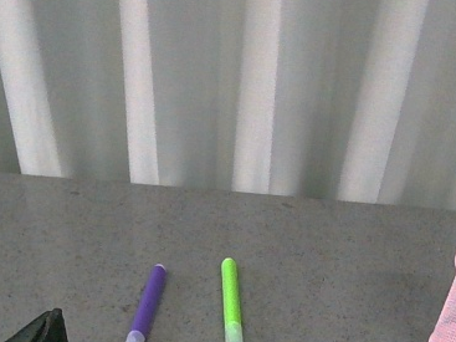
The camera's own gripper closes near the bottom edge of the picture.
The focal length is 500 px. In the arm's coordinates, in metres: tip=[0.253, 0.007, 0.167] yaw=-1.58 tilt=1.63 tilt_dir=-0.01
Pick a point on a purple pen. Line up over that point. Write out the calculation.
Purple pen: at (143, 315)
Going straight down, the gripper lands: below the picture
Offset right in the picture ≈ -0.069 m
Offset up in the picture ≈ 0.286 m
Picture right, in the arm's axes = (cos(yaw), sin(yaw)) = (cos(-1.58), sin(-1.58)) = (-0.009, -1.000)
Picture up, in the arm's axes = (-sin(yaw), cos(yaw)) = (1.000, -0.009)
Move = offset right * picture right + offset up * picture up = -0.069 * (-0.009, -1.000) + 0.286 * (1.000, -0.009) = (0.287, 0.066) m
Goal = tip + move = (0.253, 0.007) + (0.287, 0.066) = (0.540, 0.073) m
Distance to move = sqrt(0.287^2 + 0.066^2) = 0.294 m
Lined up before the move (within 0.02 m)? 0.294 >= 0.02, so no
